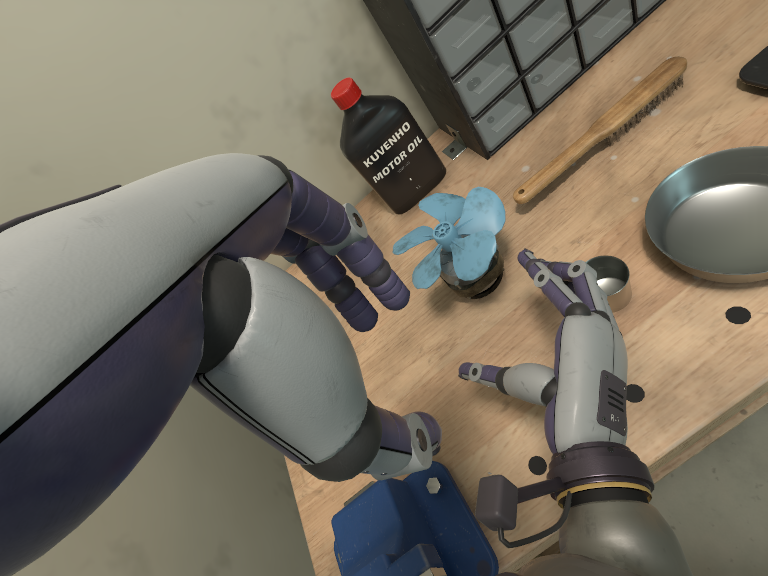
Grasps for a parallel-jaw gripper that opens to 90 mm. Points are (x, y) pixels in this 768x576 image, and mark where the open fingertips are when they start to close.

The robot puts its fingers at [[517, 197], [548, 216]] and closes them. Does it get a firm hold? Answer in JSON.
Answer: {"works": false, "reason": "off_balance"}

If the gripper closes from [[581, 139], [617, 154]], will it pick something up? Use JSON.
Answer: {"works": true}

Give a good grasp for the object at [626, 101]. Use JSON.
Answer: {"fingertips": [[583, 131], [625, 152]]}

